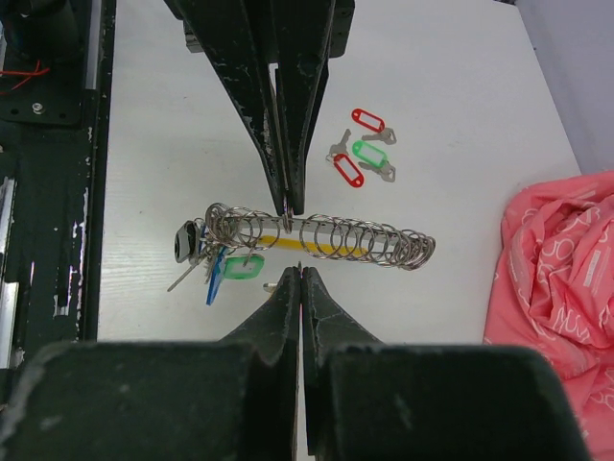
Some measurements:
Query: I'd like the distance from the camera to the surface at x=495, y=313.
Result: 0.451 m.
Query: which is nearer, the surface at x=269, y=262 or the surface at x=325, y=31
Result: The surface at x=325, y=31.
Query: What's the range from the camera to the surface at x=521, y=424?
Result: 0.030 m.
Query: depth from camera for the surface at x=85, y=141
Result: 0.375 m.
